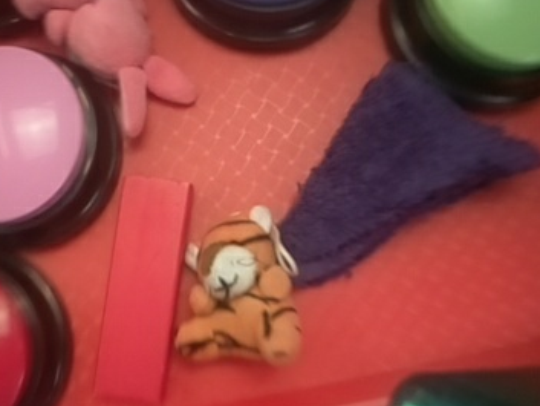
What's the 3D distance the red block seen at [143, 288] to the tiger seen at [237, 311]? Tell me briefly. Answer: Looks like 4.0 cm.
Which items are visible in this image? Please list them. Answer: The visible items are a plush tiger, a pink plush toy, a red block, a dark purple cloth, several round black-rimmed objects with colored tops, and a dark green object at the lower right edge.
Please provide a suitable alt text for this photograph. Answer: A small plush tiger lies beside a red block and a dark purple cloth on a red surface.
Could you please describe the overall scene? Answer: Several soft and solid objects are arranged on a reddish surface, including a small orange tiger toy, a long red block and a dark purple cloth. Round objects with colored tops and black rims surround them, and part of a pink plush toy is visible at the upper left. The image is somewhat blurry.
